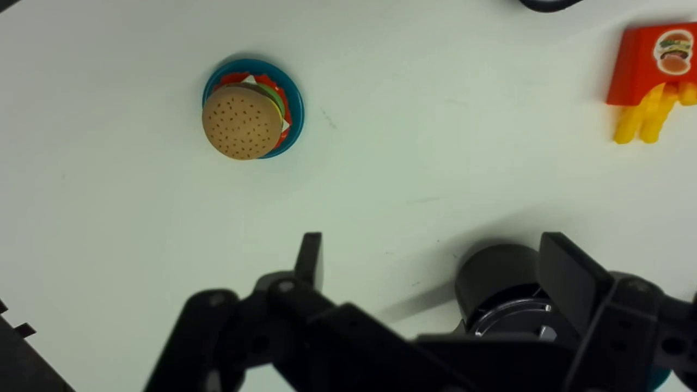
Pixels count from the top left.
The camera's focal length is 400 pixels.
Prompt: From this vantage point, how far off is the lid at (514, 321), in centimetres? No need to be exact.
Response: Approximately 37 centimetres.

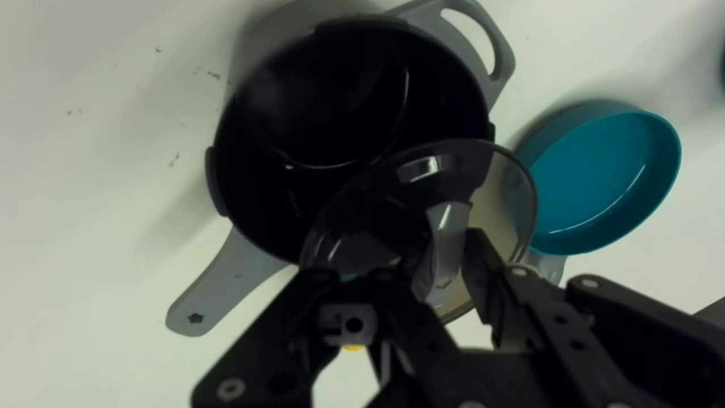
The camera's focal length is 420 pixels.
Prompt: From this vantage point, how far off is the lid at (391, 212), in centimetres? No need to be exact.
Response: Approximately 15 centimetres.

